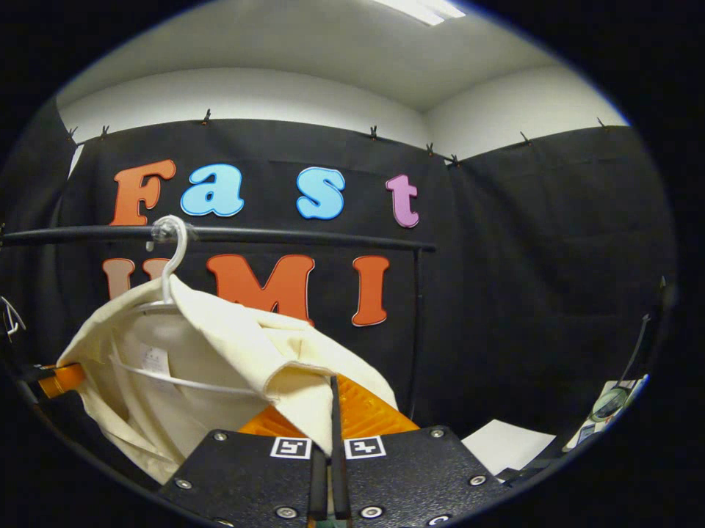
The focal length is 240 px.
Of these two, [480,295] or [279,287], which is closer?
[279,287]

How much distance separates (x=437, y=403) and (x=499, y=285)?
2.720ft

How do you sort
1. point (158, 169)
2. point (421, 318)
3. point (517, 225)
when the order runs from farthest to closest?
point (517, 225) > point (158, 169) > point (421, 318)

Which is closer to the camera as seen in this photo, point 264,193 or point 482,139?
point 264,193

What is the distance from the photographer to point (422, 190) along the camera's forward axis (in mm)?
1207

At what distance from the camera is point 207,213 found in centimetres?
73.8

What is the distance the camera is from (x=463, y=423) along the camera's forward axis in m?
1.041

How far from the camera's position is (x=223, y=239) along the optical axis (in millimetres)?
224

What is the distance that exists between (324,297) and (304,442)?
2.780ft

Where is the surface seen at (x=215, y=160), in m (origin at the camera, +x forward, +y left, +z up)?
(0.767, 0.552, 0.497)

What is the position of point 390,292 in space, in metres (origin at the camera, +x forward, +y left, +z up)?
(1.034, -0.171, -0.142)

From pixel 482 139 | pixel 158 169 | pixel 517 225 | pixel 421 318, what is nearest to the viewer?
pixel 421 318

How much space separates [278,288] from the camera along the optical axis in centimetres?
83.2

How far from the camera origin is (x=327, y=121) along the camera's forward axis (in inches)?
50.40

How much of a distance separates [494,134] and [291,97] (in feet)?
4.766

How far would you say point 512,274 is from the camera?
1017 millimetres

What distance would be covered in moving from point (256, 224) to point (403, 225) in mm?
671

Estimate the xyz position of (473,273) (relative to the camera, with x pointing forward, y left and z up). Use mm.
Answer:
(1212, -690, -54)

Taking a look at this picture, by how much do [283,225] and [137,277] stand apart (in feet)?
1.957

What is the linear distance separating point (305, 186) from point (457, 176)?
3.283 ft

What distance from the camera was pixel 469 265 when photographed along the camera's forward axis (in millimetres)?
1234

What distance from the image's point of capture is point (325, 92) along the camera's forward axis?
4.353 feet

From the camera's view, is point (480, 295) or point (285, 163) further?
point (480, 295)
